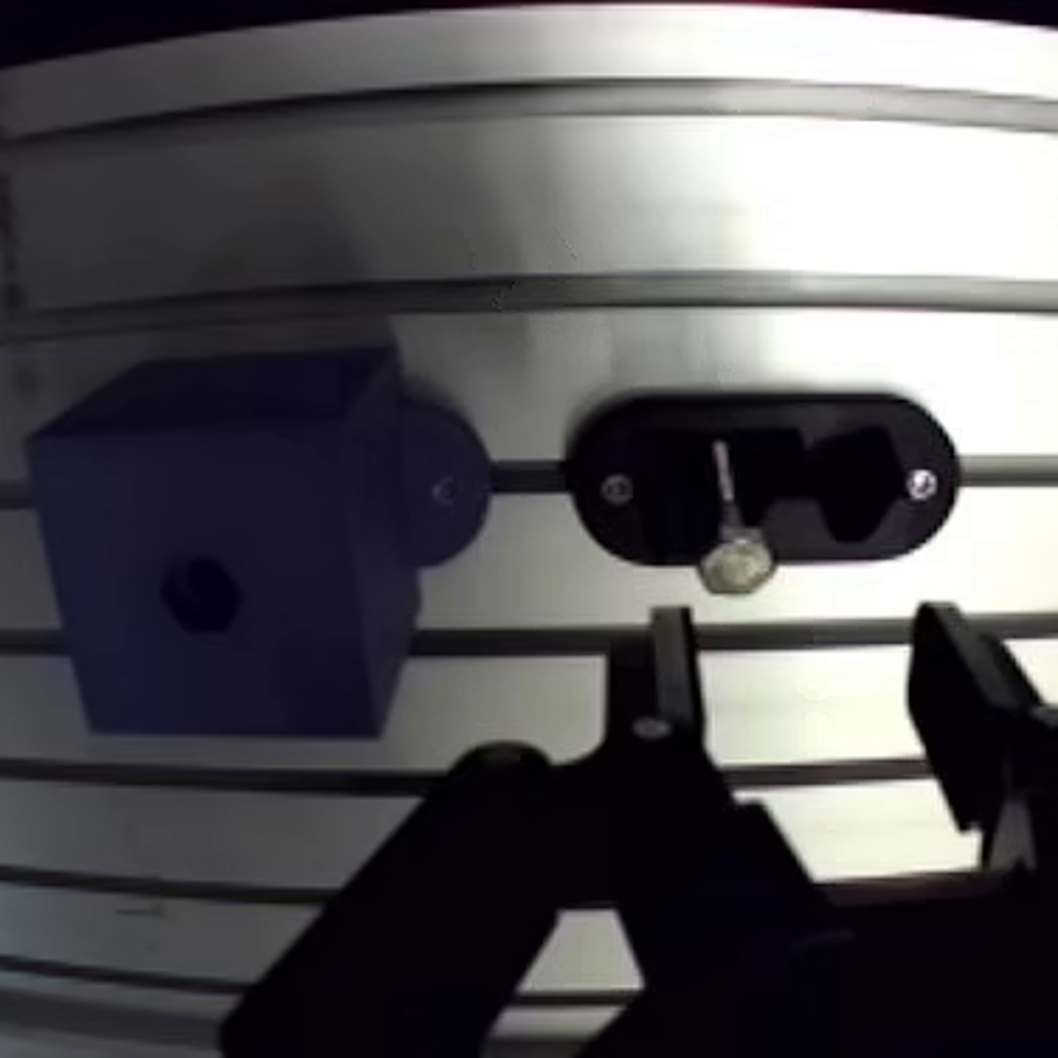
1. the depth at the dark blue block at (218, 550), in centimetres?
around 21.9 cm
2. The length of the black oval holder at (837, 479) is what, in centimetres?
around 10.3 cm
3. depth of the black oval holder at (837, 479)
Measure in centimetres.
around 25.6 cm
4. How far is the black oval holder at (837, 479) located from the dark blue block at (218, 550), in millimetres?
around 143 mm
